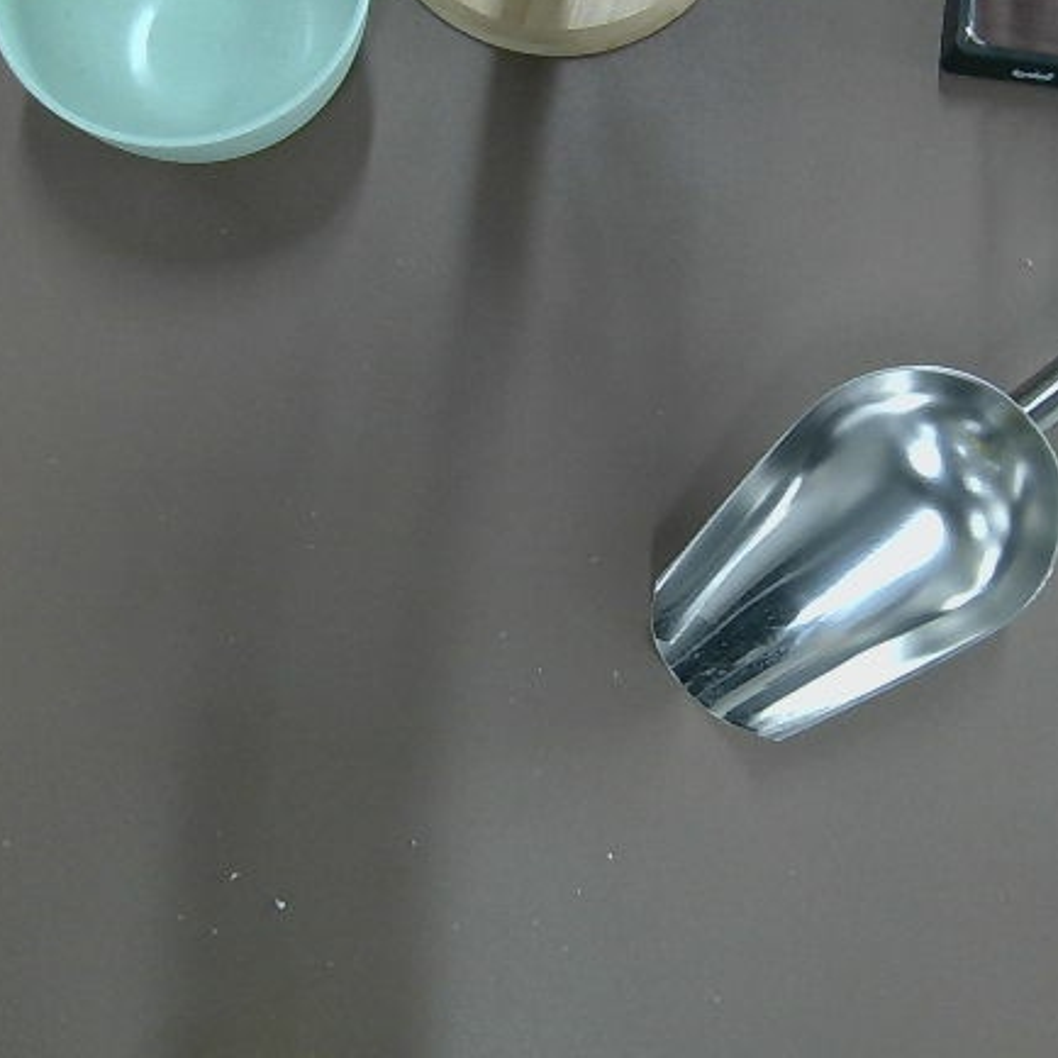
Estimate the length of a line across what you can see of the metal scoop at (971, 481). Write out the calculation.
Actual size ≈ 9.1 cm
Endpoints: (911, 365), (1033, 601)
Size in pixels = √((1033 − 911)² + (601 − 365)²) = 266 px
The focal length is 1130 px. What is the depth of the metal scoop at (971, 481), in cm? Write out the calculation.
Depth = focal length × actual size ÷ size in pixels = 1130 × 9.1 ÷ 266 = 38.7 cm
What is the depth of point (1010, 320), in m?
0.431
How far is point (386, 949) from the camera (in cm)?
39.8
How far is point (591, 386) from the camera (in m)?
0.426
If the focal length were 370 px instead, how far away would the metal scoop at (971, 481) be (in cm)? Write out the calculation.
Depth = focal length × actual size ÷ size in pixels = 370 × 9.1 ÷ 266 = 12.7 cm
